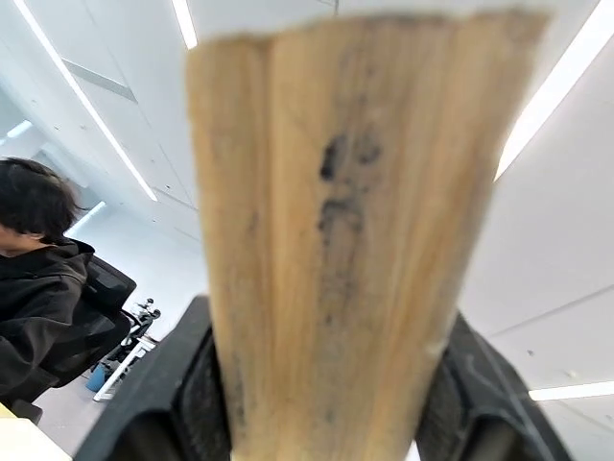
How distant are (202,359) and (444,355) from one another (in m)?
0.051

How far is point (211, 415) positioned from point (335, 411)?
2.7cm

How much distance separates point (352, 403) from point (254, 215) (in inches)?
1.83

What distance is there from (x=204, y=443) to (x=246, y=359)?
0.019 metres

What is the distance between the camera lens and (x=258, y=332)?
6.0cm

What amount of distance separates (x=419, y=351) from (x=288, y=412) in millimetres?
33

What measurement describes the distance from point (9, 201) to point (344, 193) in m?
1.123

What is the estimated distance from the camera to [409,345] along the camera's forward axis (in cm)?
6.1

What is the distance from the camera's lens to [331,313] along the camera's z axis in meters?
0.058

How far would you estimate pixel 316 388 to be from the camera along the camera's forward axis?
64 mm

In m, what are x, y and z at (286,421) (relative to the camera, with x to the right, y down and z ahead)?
(-0.007, 0.039, 0.067)

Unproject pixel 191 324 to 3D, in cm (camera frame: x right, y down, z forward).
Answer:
(-2.9, 1.7, 6.7)

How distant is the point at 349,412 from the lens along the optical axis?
6.6 centimetres

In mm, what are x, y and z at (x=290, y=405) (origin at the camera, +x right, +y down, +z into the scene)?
(-6, 35, 66)

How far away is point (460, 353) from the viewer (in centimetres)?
6.1

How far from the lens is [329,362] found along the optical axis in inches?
2.42

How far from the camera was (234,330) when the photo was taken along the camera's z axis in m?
0.061

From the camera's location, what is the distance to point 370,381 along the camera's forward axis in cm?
6.3
